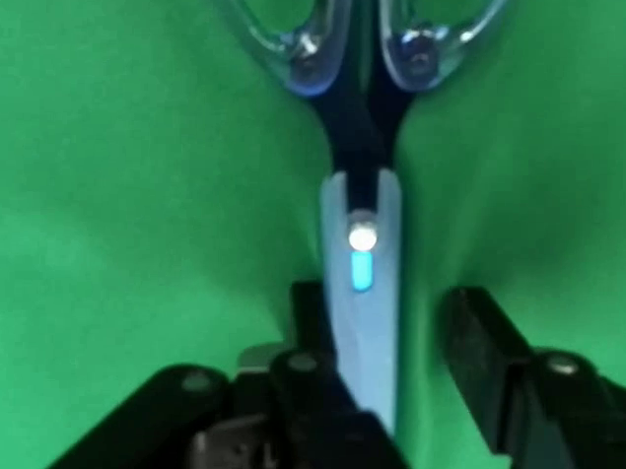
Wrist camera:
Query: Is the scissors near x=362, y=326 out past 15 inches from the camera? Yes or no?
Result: No
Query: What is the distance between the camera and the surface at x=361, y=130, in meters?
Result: Looks like 0.146 meters.
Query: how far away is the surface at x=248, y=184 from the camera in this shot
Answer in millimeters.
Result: 153 millimeters.
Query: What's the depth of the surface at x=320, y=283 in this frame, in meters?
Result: It's roughly 0.162 meters from the lens.
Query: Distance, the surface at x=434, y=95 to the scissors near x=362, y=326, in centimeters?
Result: The distance is about 5.1 centimeters.
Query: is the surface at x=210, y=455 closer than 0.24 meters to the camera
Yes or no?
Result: Yes
